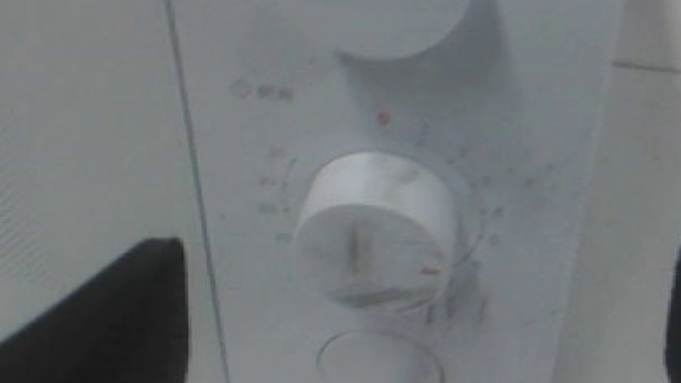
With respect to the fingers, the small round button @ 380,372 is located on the left.
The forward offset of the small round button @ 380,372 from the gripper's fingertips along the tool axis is 3.6 inches.
